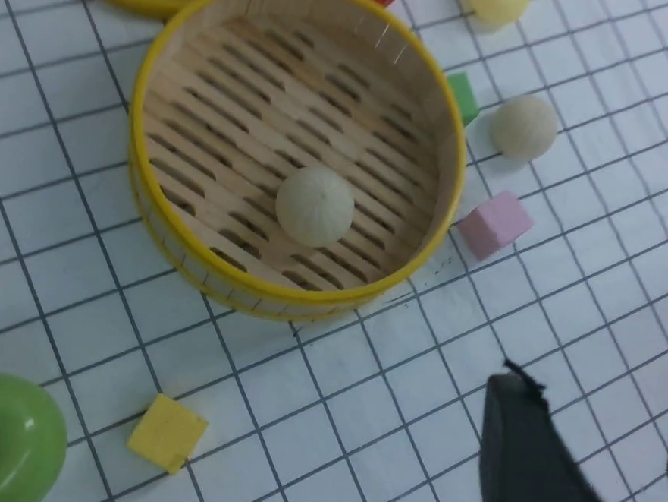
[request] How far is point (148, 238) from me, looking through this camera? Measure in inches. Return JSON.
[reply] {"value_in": 18.4}
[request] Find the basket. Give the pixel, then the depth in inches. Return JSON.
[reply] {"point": [186, 262], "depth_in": 17.1}
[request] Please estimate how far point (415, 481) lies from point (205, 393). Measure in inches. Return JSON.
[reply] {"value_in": 6.1}
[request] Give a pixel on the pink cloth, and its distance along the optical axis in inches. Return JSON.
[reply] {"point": null, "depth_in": null}
